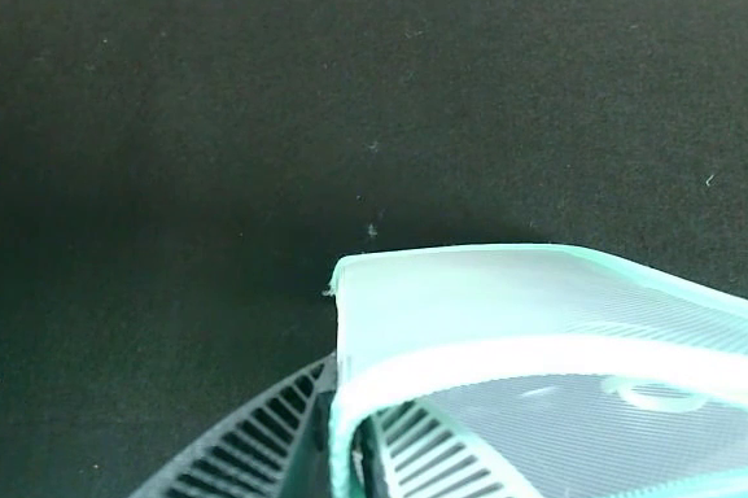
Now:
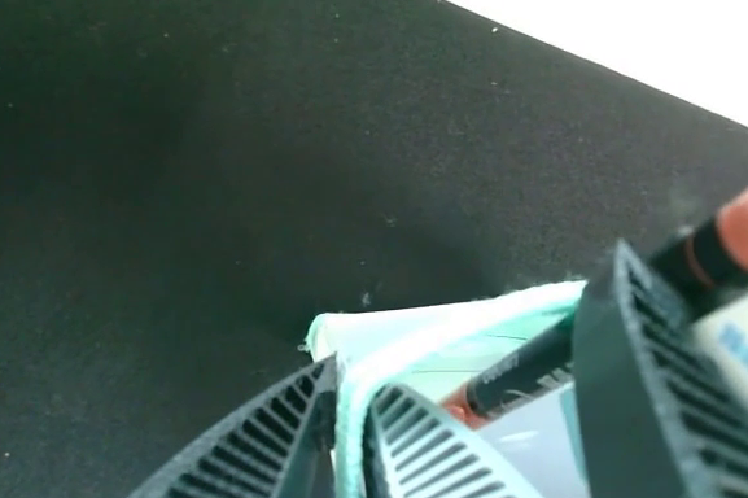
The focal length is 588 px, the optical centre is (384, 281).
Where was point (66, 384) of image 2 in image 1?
[125, 391]
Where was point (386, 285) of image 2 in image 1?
[389, 213]
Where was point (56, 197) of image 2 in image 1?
[60, 227]
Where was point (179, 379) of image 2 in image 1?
[222, 359]
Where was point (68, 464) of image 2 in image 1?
[150, 461]
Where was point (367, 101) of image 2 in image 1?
[314, 35]
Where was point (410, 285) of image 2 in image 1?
[412, 205]
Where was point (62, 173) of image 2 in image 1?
[58, 203]
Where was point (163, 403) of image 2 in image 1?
[215, 385]
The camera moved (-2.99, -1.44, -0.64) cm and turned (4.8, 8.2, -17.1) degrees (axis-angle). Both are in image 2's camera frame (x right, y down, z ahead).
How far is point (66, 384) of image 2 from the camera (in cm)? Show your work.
Match in image 1: (125, 391)
Lens distortion: small
With the camera's turn undone = (125, 391) rotated by (-4.8, -8.2, 17.1) degrees = (-18, 351)
Parallax in x = -18 − 66 = -84 px
Pixels from centre = -18 − 384 = -402 px
Depth = (focal length × move right − pixels from centre × move ahead) / parallax = (588 × (-2.99) − (-402) × (-0.64)) / (-84) = (-1758.12 − 257.28) / (-84) = -2015.4 / (-84) = 24.0 cm
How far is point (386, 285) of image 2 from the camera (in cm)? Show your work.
Match in image 1: (389, 213)
Lens distortion: small
With the camera's turn undone = (389, 213) rotated by (-4.8, -8.2, 17.1) degrees = (318, 254)
Parallax in x = 318 − 386 = -68 px
Pixels from centre = 318 − 384 = -66 px
Depth = (focal length × move right − pixels from centre × move ahead) / parallax = (588 × (-2.99) − (-66) × (-0.64)) / (-68) = (-1758.12 − 42.24) / (-68) = -1800.36 / (-68) = 26.5 cm
